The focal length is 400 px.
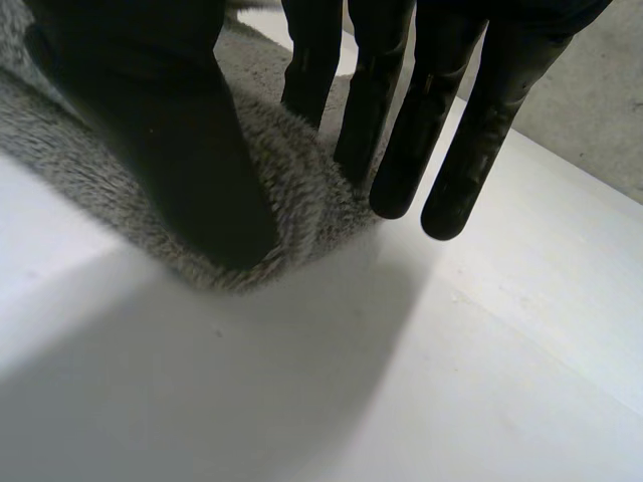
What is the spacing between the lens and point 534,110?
0.607 m

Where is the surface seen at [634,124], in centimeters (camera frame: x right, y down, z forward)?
(45.1, -16.2, 55.8)

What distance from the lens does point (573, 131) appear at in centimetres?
59.4

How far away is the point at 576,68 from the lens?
565 millimetres

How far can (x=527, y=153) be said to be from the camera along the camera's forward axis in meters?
0.556

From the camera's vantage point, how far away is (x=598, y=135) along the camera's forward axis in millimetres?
582

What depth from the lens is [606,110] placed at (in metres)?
0.567

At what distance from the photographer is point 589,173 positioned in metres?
0.603

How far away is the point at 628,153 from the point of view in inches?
22.59

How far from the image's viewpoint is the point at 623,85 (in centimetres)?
54.7
